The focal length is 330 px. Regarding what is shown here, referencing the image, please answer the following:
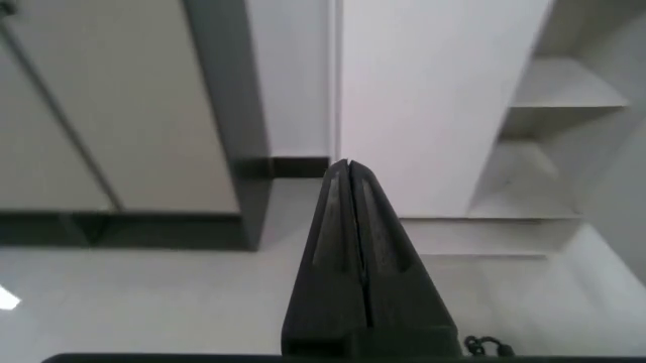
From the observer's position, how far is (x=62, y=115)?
1.507 ft

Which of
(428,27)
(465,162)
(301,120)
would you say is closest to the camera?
(428,27)

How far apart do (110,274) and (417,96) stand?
2.157ft

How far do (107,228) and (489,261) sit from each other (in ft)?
2.591

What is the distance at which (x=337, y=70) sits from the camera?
1.355 ft

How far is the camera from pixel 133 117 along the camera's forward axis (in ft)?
1.507

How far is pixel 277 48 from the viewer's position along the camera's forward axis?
2.077 feet

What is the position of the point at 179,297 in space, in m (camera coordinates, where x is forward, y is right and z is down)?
(0.612, -0.267, 0.210)

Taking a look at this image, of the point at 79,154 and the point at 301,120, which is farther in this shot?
the point at 301,120

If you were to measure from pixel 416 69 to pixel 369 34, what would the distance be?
71 millimetres

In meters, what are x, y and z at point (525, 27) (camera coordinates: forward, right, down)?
(0.362, 0.225, -0.174)

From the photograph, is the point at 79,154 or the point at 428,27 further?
the point at 79,154

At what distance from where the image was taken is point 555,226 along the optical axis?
0.639 meters

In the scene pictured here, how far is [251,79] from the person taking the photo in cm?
62.9

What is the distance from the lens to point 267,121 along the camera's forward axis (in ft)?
2.439

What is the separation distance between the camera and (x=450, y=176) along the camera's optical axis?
51.0 cm

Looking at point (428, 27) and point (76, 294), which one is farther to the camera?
point (76, 294)

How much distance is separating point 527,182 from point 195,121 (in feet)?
1.946

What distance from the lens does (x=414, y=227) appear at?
0.683 meters

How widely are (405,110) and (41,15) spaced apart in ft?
1.448

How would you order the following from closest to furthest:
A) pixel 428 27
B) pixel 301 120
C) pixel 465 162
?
pixel 428 27
pixel 465 162
pixel 301 120

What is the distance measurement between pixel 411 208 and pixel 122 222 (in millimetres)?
603

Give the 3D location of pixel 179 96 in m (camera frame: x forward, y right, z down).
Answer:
(0.436, -0.190, -0.118)
